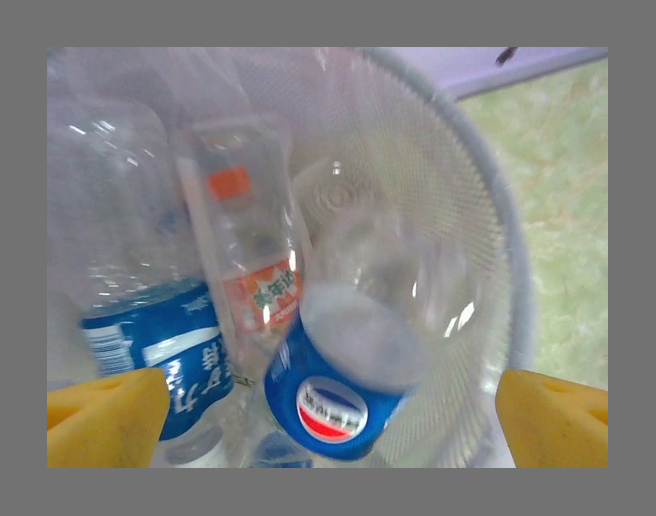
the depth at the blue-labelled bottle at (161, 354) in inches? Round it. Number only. 6
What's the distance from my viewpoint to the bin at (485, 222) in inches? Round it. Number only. 6
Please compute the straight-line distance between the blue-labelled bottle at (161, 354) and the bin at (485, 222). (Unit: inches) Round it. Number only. 6
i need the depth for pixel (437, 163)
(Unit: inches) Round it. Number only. 7
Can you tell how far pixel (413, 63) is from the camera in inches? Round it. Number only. 18
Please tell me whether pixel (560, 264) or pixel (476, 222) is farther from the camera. pixel (560, 264)
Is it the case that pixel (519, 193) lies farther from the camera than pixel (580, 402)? Yes
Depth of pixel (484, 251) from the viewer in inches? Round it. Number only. 6
